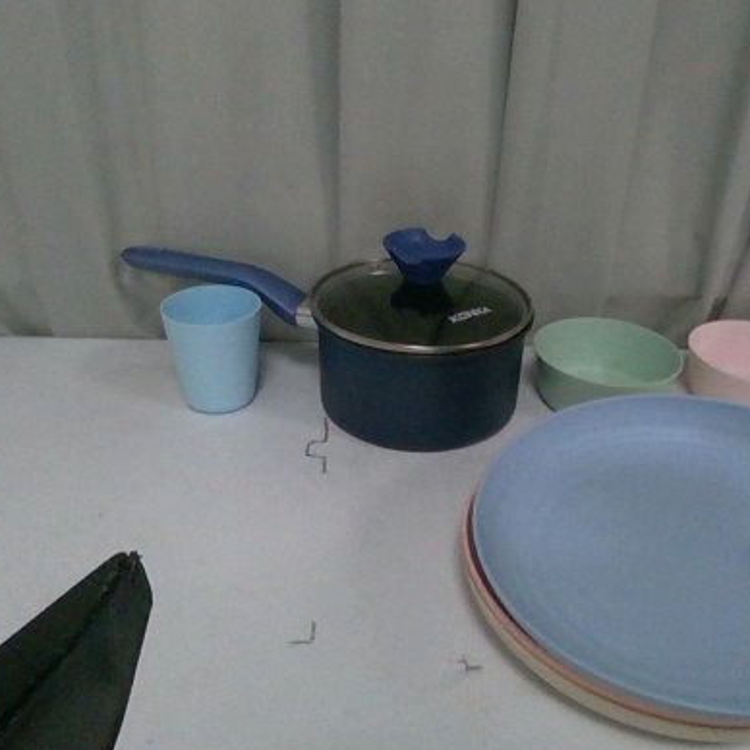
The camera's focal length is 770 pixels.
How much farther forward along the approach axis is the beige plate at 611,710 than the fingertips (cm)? 16.1 centimeters
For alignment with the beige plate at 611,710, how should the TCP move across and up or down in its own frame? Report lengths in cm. 10.2 centimeters right / 23.8 centimeters down
